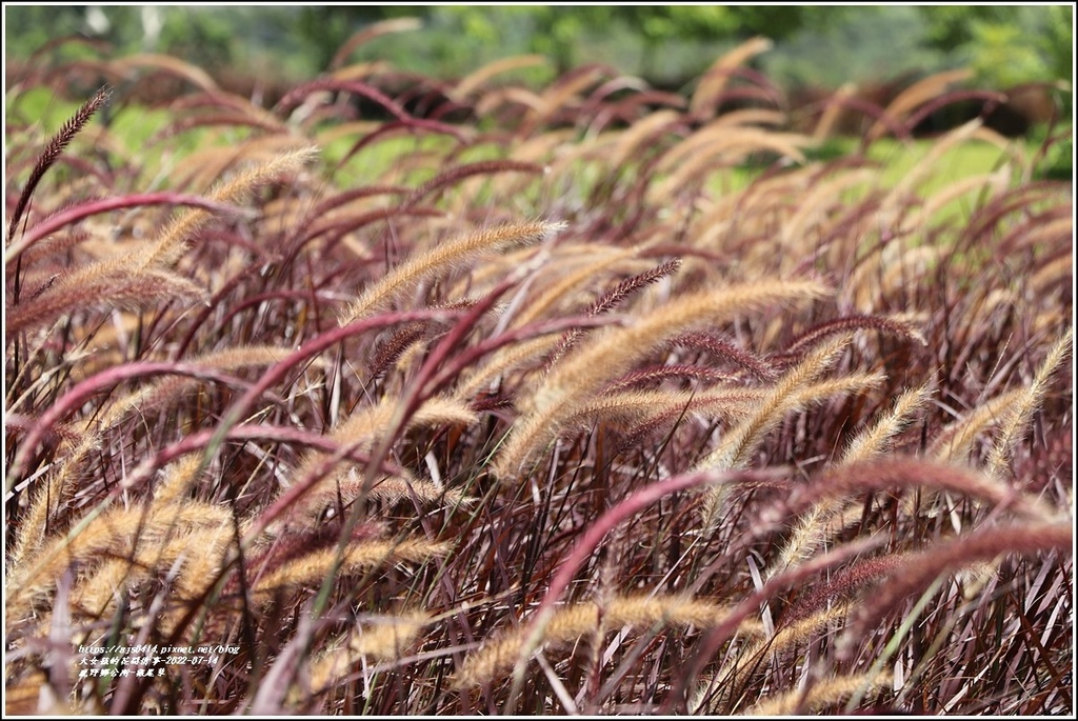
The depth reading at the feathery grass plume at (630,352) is 995 millimetres.
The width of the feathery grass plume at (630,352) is 25 millimetres.
